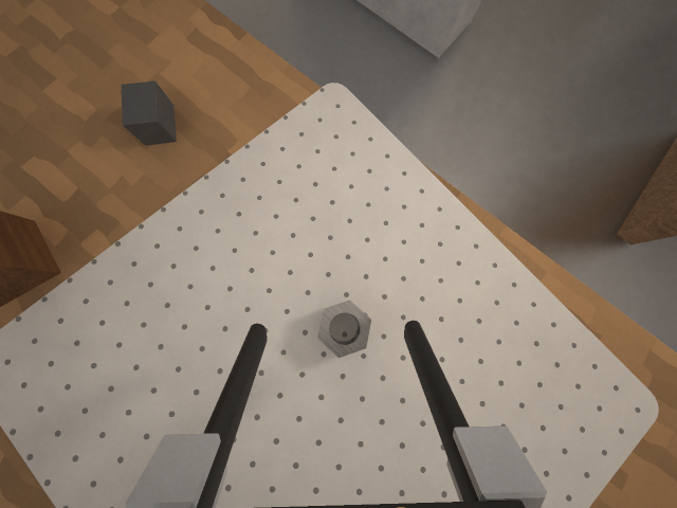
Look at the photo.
> how much further is the spot at (x=639, y=2) than the spot at (x=397, y=216) from the cam
Report lengths in millimetres. No need to be exact. Tell me briefly.
1013 mm behind.
> Estimate the camera's range to the block @ (x=148, y=113). Report lengths in millimetres. No need to be exact. Answer in a sentence.
I'd estimate 233 mm.
> Let me know how far beyond the nut @ (x=357, y=342) the spot at (x=493, y=282) sits along the viewing direction. Report lengths in millimetres. No need to be exact. Tell me briefly.
Roughly 34 mm farther from the camera.
> For the spot at (x=414, y=431) and the spot at (x=103, y=7), which is farther from the camera? Answer in a sentence.
My answer is the spot at (x=103, y=7).
> how far away is the nut @ (x=357, y=342) from the spot at (x=493, y=282)
Report lengths in millimetres. No need to be exact. Tell me briefly.
136 mm or so.
> distance from the block @ (x=148, y=113) to the spot at (x=639, y=2), in millimetres? No need to be exact. Tell me briefly.
Somewhere around 2113 mm.
